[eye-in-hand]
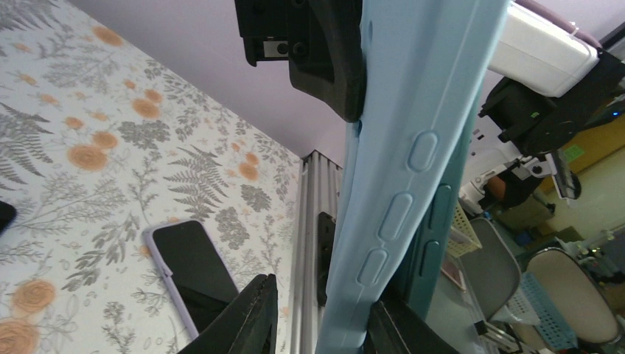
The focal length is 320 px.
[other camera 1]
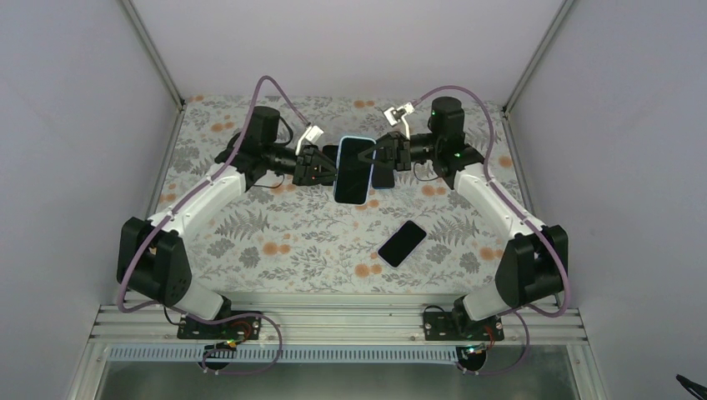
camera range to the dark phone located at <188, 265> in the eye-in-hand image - 37.6 cm.
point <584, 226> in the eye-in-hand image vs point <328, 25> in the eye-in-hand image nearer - Point <328, 25> in the eye-in-hand image.
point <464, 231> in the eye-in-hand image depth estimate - 96.9 cm.
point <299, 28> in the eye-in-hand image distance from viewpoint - 13.6 cm.
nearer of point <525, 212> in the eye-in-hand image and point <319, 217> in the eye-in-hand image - Point <319, 217> in the eye-in-hand image.
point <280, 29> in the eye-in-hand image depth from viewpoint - 15.2 cm.
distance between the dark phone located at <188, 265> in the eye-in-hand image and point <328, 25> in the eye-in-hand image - 35.3 cm.
